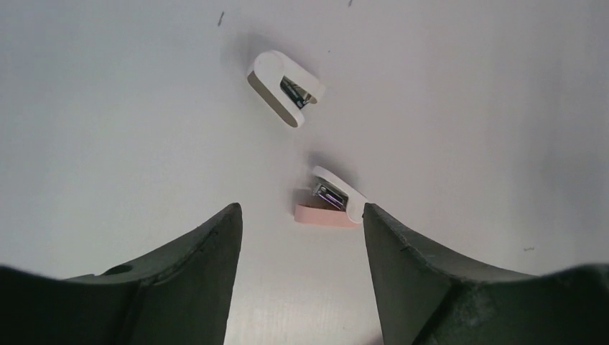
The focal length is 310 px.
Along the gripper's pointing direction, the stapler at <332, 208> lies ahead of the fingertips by 0.075 metres.
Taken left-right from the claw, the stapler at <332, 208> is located 0.026 metres to the right.
